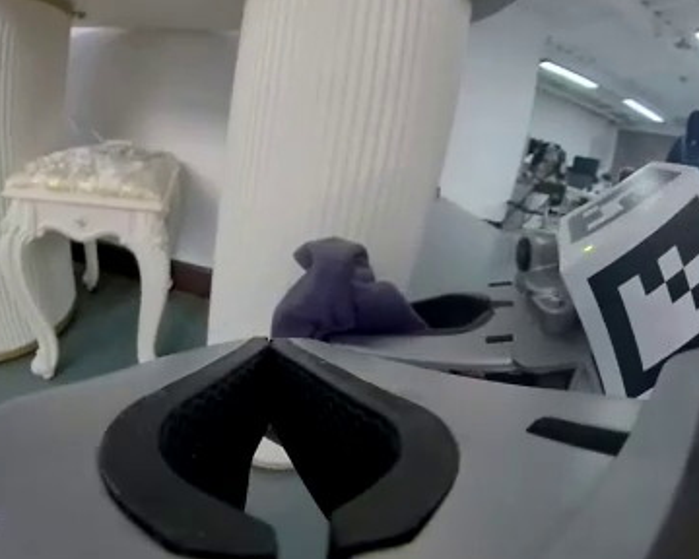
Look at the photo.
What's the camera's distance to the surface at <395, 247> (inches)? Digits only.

12.7

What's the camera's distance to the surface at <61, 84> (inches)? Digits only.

11.8

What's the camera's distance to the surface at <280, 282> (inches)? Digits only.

12.8

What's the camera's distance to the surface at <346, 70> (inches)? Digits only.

8.4

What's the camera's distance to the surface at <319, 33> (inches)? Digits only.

7.7

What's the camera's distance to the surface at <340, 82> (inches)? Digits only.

8.6

